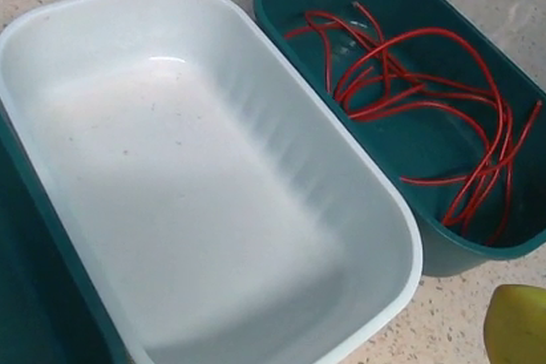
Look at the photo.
The white tray near [249, 247] right or left of gripper?
(A) right (B) left

(A) right

What is the camera-frame offset (left/right, up/down, forward/back) of the teal bin near [423, 142] relative to the white tray near [249, 247]?
(A) left: 5.4 inches, down: 2.3 inches and forward: 3.3 inches (B) left: 5.4 inches, up: 2.3 inches and forward: 3.3 inches (C) right: 5.4 inches, down: 2.3 inches and forward: 3.3 inches (D) right: 5.4 inches, up: 2.3 inches and forward: 3.3 inches

(D) right: 5.4 inches, up: 2.3 inches and forward: 3.3 inches

